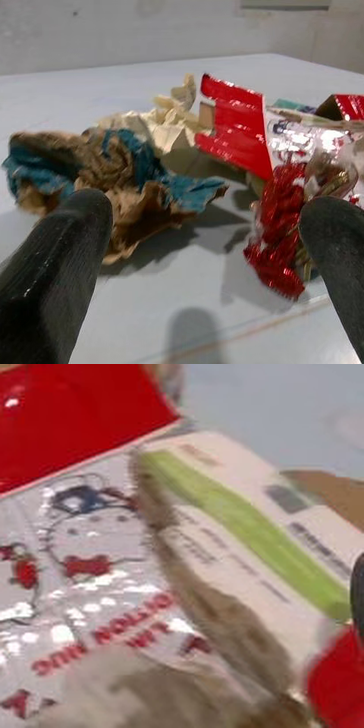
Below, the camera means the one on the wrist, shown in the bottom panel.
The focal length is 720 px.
What distance separates the surface at [117, 686] from the surface at [36, 541]?
[A] 5 cm
[B] 8 cm
A
i need the depth for the surface at [236, 628]
[A] 17 cm
[B] 6 cm
[C] 31 cm
[D] 10 cm
A
depth of the surface at [87, 511]
[A] 10 cm
[B] 20 cm
B
